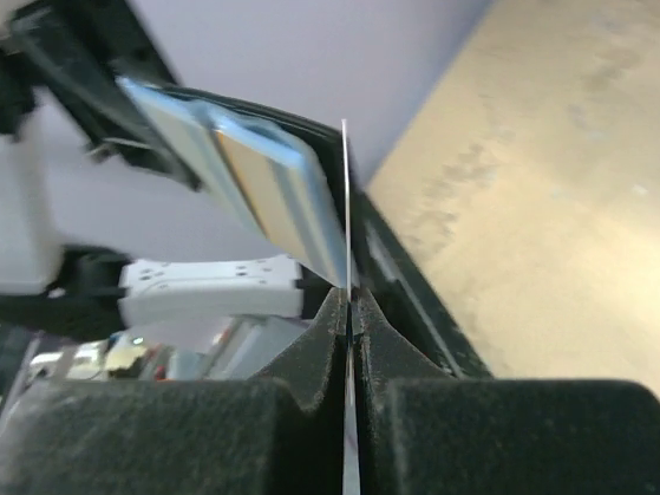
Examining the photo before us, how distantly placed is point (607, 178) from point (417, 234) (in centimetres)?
26.7

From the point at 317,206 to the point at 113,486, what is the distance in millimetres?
170

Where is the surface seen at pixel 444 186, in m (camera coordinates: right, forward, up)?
(0.160, 0.638, 0.085)

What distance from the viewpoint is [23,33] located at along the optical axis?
0.253 m

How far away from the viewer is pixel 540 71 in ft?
1.830

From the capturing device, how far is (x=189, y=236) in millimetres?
835

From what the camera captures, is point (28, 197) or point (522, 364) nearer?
point (28, 197)

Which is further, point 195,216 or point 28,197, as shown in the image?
point 195,216

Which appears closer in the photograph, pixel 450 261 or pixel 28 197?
pixel 28 197

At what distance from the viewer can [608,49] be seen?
0.482 meters

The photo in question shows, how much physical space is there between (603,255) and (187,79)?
0.597m

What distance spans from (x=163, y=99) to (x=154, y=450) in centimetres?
21.8

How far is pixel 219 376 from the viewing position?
105.5 cm

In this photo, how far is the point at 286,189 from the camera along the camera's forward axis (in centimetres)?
20.1

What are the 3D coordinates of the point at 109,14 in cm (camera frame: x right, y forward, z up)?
(-12.3, 26.2, 13.0)

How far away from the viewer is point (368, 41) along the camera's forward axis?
2.315ft

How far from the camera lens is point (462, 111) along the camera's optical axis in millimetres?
661

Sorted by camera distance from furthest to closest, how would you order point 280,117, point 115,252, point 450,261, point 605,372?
1. point 450,261
2. point 115,252
3. point 605,372
4. point 280,117

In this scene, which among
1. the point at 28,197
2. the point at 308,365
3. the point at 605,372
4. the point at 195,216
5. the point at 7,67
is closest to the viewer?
the point at 308,365

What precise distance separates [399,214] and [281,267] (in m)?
0.233

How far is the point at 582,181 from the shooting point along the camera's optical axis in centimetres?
45.5

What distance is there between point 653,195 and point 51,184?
0.797m

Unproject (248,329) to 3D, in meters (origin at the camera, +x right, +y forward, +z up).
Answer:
(-0.174, 1.009, -0.175)
